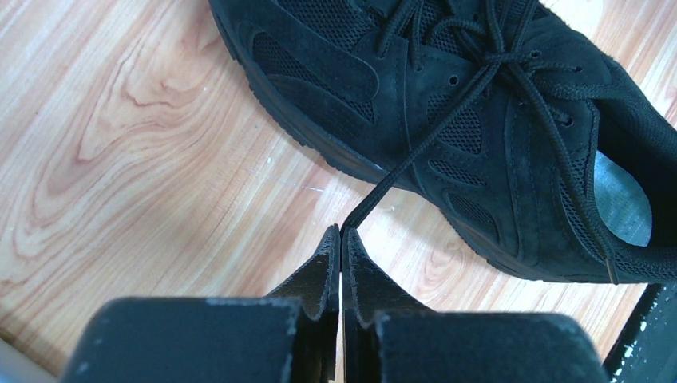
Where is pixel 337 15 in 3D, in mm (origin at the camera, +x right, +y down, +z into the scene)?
(-3, -69, 132)

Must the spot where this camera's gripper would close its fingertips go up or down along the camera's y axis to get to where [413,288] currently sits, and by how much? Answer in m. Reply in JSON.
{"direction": "down", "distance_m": 0.043}

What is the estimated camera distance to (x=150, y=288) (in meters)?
0.188

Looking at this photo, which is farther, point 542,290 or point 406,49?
point 542,290

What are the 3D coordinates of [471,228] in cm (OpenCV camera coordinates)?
(6.6, 1.8, 18.1)

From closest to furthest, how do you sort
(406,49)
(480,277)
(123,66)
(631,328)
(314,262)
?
(314,262)
(406,49)
(123,66)
(480,277)
(631,328)

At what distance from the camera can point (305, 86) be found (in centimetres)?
15.1

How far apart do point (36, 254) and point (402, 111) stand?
7.68 inches

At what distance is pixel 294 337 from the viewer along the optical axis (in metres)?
0.032

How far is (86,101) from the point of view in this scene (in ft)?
0.568

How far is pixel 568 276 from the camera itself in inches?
6.54

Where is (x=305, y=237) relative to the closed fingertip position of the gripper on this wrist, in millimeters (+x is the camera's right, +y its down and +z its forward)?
(-22, 8, 55)

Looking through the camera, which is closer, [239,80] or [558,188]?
[558,188]

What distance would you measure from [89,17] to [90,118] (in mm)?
50

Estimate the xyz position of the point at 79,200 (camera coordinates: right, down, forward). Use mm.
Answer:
(-137, 3, 176)

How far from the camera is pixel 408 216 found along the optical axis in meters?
0.218

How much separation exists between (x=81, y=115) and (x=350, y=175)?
0.143m

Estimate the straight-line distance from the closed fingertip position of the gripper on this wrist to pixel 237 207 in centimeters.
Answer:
7.5

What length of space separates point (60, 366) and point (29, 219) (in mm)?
79

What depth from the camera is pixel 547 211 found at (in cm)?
13.8

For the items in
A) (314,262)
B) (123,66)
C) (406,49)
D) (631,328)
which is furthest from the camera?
(631,328)

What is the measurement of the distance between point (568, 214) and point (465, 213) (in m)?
0.043

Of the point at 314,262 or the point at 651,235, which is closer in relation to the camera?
the point at 314,262

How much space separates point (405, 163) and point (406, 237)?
8.5 cm

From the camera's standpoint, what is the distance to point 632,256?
0.455 ft

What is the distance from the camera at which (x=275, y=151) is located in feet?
0.645

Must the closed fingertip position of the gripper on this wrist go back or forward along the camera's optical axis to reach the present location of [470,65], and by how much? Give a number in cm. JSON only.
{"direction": "back", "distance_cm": 1.9}
